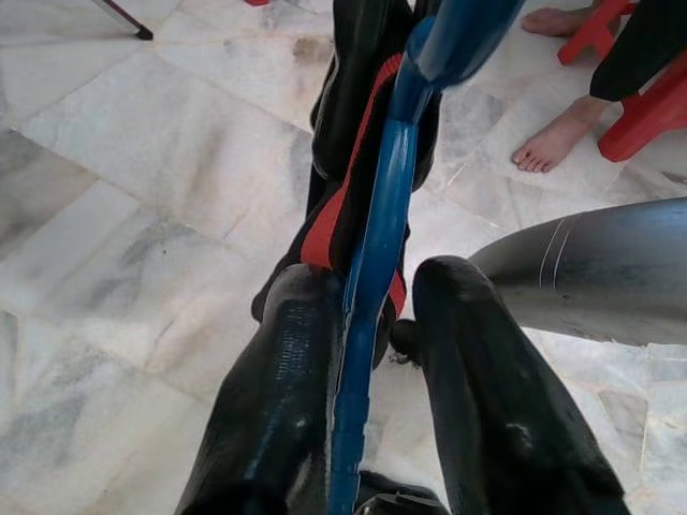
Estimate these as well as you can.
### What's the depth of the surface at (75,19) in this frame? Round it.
1.01 m.

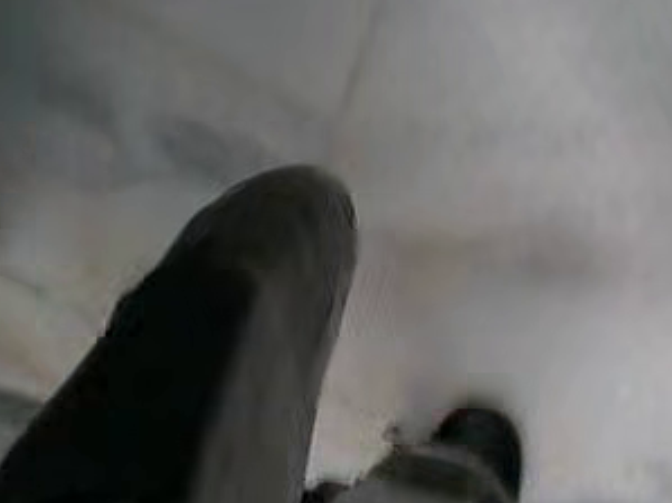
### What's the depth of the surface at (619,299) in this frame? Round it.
0.60 m.

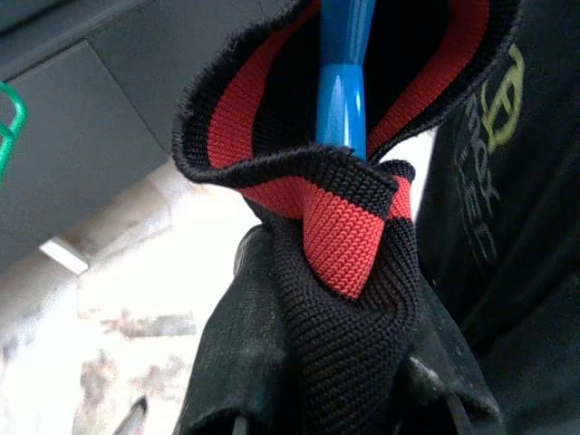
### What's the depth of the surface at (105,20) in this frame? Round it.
0.63 m.

